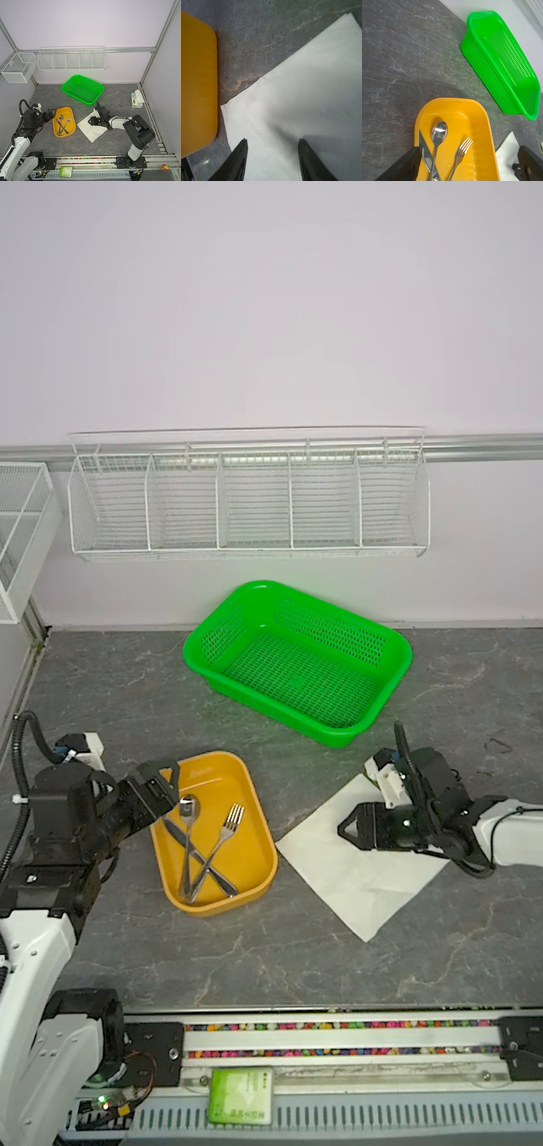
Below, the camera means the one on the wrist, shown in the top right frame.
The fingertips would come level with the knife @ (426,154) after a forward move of 7.4 centimeters.
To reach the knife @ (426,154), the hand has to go left.
